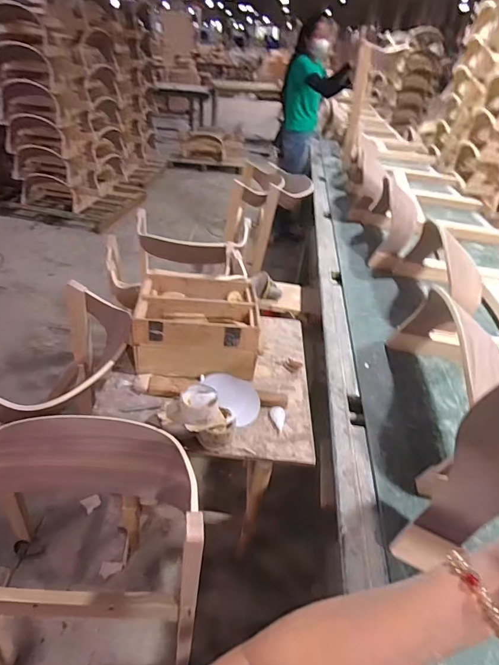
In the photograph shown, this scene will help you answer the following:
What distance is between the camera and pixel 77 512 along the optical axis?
1321mm

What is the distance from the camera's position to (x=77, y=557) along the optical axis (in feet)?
3.964

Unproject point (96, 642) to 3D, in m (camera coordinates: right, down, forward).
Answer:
(-0.410, 0.830, 1.046)

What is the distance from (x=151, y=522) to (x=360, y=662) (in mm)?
1183

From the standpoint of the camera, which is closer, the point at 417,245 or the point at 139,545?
the point at 139,545

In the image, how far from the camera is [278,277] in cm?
247.5

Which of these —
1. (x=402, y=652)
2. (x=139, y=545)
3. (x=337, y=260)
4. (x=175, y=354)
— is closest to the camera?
(x=402, y=652)

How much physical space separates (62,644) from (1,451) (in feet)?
2.256

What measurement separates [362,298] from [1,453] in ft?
3.895

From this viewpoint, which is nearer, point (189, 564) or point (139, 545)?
point (189, 564)

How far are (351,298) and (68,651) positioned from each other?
137.3 cm

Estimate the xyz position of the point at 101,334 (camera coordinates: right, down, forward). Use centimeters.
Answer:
(-52.9, 0.7, 141.3)

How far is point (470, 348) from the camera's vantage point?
80.6cm

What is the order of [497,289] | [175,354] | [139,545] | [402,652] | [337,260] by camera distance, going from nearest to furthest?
[402,652] → [175,354] → [139,545] → [497,289] → [337,260]

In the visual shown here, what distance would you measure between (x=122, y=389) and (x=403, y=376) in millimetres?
739

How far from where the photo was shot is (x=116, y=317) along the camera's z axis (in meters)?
1.300

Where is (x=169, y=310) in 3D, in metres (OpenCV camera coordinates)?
(-0.218, -0.060, 1.080)

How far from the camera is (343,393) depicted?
3.443 ft

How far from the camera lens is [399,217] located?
158.7 cm

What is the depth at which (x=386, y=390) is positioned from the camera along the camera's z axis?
1.071 m

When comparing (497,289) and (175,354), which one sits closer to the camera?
(175,354)

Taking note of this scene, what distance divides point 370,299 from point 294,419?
658mm

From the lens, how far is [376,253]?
1644mm
